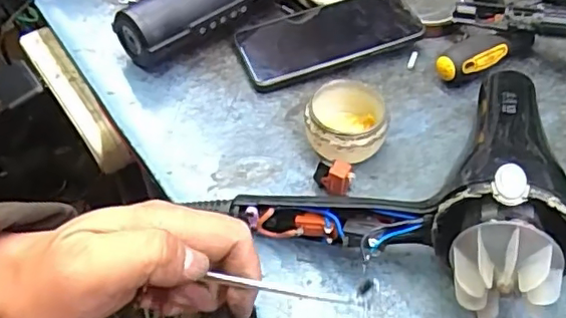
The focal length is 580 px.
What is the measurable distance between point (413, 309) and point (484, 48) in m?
0.244

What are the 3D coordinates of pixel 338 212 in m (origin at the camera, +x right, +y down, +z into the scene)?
(0.036, 0.033, 0.365)

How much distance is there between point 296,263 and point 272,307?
3.4 cm

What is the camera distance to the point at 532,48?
0.525 m

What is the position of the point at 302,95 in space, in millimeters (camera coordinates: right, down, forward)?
(19, -55, 496)

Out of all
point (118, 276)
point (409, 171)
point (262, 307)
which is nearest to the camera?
point (118, 276)

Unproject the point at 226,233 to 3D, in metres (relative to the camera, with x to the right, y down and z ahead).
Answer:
(-0.029, 0.040, 0.324)

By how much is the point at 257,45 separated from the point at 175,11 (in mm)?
79

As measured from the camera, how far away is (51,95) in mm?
561

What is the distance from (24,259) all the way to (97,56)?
28.1 cm

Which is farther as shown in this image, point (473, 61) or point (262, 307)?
point (473, 61)

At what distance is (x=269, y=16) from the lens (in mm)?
553

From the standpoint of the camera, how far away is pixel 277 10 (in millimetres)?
553

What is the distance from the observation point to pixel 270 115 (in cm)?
47.9

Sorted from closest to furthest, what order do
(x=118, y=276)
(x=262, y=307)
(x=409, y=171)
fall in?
1. (x=118, y=276)
2. (x=262, y=307)
3. (x=409, y=171)

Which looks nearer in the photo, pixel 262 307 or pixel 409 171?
pixel 262 307

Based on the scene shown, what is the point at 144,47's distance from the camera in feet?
1.625

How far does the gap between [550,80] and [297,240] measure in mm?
286

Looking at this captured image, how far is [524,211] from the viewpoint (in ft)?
1.053

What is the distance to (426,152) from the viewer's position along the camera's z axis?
0.448 metres

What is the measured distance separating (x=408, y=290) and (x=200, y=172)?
17.4 centimetres

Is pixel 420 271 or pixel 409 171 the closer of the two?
pixel 420 271

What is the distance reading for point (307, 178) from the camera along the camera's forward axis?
0.433 meters
